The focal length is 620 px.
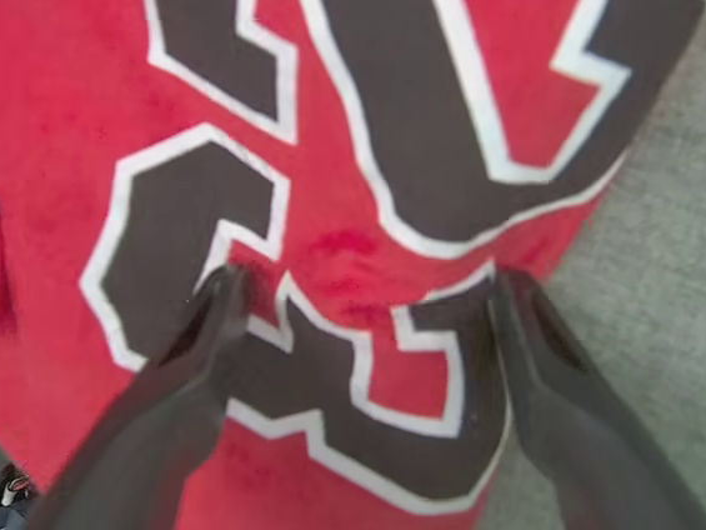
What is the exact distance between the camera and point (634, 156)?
93mm

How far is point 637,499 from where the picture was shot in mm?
68

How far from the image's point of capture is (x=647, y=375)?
3.87 inches

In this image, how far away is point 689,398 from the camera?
0.10m

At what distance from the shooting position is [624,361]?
0.327 feet

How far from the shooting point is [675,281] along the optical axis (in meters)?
0.09

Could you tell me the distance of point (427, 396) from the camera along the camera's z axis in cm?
10.2

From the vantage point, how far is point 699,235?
3.57 inches

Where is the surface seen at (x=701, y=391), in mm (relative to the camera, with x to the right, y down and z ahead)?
(53, 19, 95)

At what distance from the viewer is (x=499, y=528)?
11.7 centimetres
